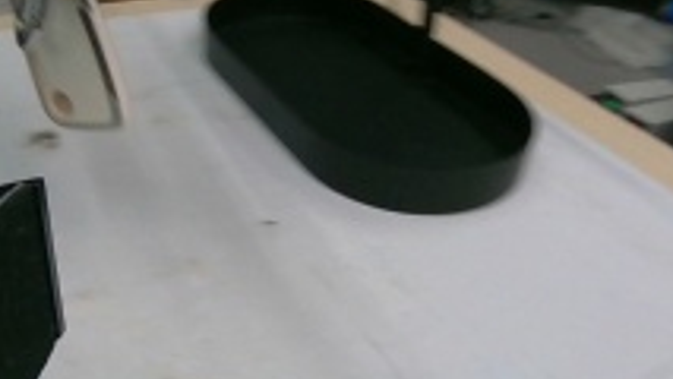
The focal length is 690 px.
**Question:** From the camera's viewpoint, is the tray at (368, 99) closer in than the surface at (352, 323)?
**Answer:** no

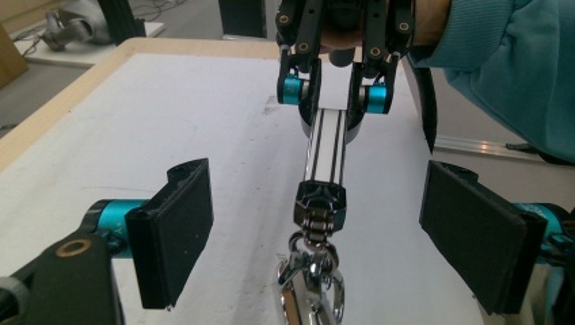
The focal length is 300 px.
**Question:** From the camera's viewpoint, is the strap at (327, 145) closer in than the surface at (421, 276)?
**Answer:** yes

